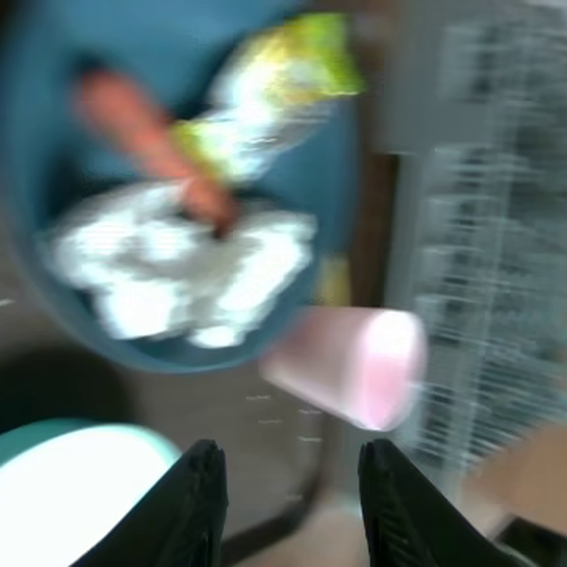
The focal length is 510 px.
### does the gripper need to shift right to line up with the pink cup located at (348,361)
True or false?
True

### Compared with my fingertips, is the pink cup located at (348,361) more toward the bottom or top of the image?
Top

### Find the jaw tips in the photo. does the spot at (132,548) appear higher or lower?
Lower

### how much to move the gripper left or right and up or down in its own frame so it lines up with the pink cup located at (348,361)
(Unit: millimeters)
right: 36; down: 98

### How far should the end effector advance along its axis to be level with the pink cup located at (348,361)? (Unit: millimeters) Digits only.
176

